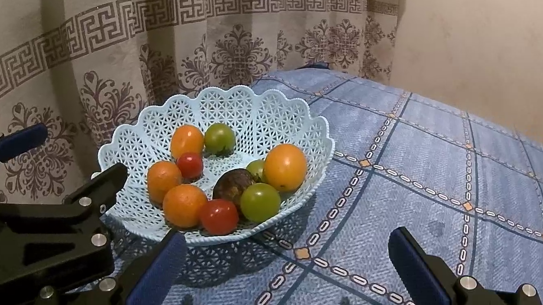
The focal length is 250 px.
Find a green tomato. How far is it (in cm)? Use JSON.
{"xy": [260, 200], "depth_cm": 17.4}
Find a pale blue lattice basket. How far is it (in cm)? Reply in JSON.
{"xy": [265, 120], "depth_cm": 28.8}
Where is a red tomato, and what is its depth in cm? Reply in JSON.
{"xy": [219, 218], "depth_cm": 17.2}
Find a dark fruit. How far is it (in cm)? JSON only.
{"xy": [231, 185], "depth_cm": 20.0}
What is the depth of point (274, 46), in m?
0.45
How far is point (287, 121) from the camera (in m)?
0.27
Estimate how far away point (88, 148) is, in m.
0.27
